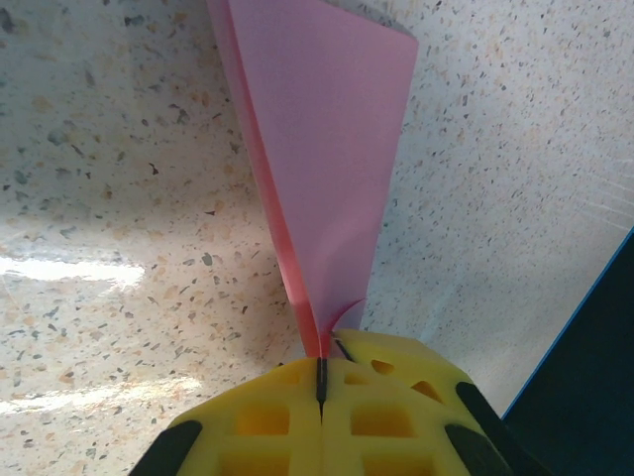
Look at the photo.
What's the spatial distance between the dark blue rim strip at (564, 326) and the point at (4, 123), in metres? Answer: Approx. 0.641 m.
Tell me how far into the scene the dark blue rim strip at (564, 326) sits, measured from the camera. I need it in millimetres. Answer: Approx. 543 mm.
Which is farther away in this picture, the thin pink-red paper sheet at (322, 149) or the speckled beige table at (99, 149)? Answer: The thin pink-red paper sheet.
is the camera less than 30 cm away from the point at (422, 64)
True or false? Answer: True.
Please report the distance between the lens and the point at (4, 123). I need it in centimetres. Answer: Approx. 7.7 cm.
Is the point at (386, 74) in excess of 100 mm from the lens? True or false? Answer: True.
